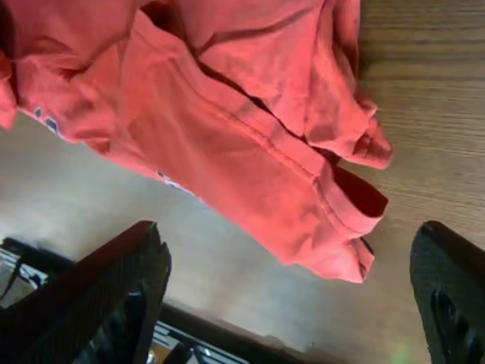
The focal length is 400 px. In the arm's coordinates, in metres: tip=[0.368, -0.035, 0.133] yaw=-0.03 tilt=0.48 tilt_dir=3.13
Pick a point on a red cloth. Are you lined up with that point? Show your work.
Red cloth: pixel (178, 26)
Going straight down, the gripper lands at: (418, 103)
Gap right in the picture ~ -0.130 m
Gap up in the picture ~ 0.036 m
Picture right, in the arm's axes = (cos(yaw), sin(yaw)) = (cos(-0.03), sin(-0.03)) = (1.000, -0.030)
Picture up, in the arm's axes = (-sin(yaw), cos(yaw)) = (0.030, 1.000)
Move = gap right * picture right + gap up * picture up = -0.130 * (1.000, -0.030) + 0.036 * (0.030, 1.000) = (-0.129, 0.040) m
Target = tip + move = (0.368, -0.035) + (-0.129, 0.040) = (0.239, 0.005) m
Length of the move = sqrt((-0.129)**2 + 0.040**2) = 0.135 m
Lined up (within 0.02 m)? 0.135 >= 0.02, so no
